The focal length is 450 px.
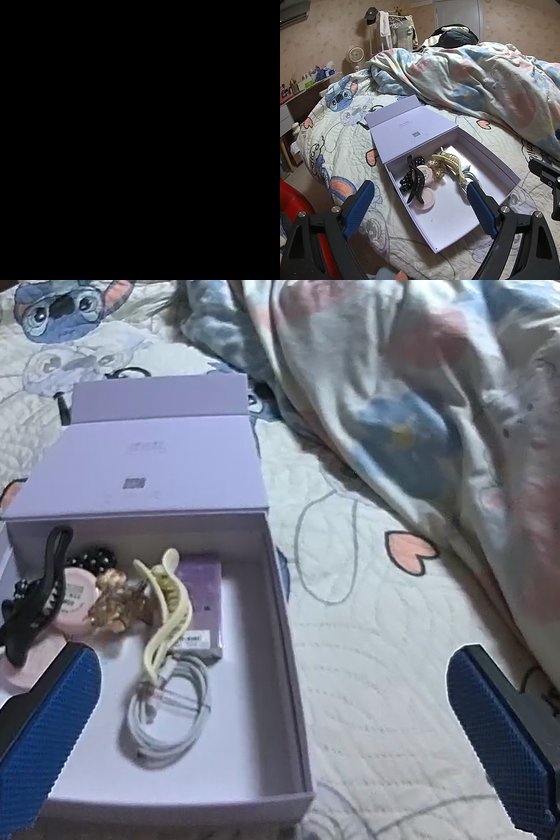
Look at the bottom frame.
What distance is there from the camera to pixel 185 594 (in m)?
0.312

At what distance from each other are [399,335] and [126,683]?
0.467 meters

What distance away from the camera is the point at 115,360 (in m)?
0.606

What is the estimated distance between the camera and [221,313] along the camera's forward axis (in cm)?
66.3

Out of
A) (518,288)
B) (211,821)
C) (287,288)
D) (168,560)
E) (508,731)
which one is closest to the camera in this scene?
(508,731)

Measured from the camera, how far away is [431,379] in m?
0.447

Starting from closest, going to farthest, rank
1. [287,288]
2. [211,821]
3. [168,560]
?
1. [211,821]
2. [168,560]
3. [287,288]

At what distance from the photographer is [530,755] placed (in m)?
0.070

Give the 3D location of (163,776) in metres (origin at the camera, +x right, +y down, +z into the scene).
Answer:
(-0.071, 0.135, 0.251)

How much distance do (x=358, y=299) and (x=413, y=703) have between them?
1.603ft

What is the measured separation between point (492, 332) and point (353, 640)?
0.368m

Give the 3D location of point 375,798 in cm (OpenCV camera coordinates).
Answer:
(6.2, 15.8, 26.3)

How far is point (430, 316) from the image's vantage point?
0.440 meters

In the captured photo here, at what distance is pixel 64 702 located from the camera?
0.092 meters

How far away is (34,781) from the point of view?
75 millimetres

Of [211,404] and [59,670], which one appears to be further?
[211,404]

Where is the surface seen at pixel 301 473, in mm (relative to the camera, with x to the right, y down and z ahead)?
(24, -96, 494)

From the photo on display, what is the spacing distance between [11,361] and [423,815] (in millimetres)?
760

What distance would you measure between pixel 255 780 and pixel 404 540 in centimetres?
26.9

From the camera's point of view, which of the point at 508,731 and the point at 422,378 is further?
the point at 422,378

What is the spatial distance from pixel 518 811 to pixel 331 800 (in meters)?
0.215

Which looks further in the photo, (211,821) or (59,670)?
(211,821)

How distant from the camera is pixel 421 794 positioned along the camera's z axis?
26.6cm
